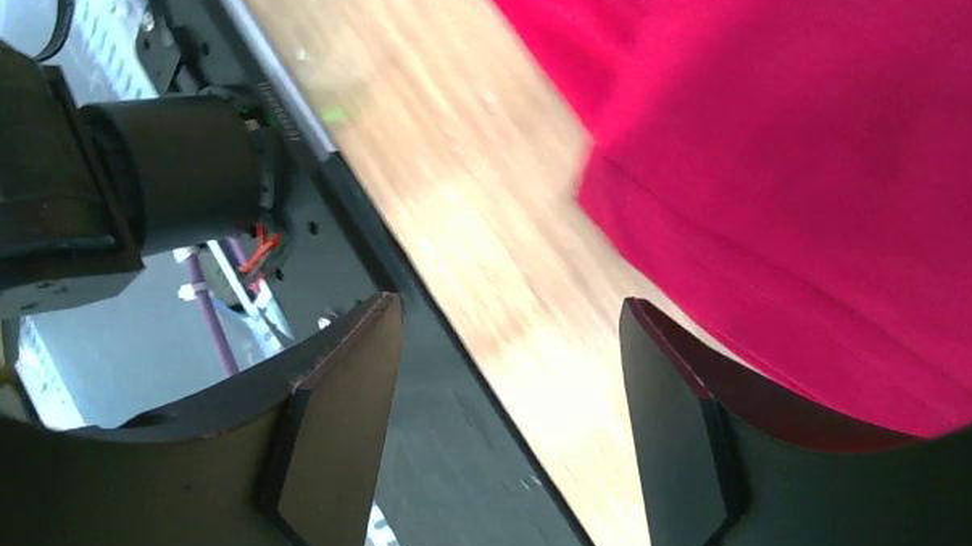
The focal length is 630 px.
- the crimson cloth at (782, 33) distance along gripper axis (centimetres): 4
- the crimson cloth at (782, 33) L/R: right
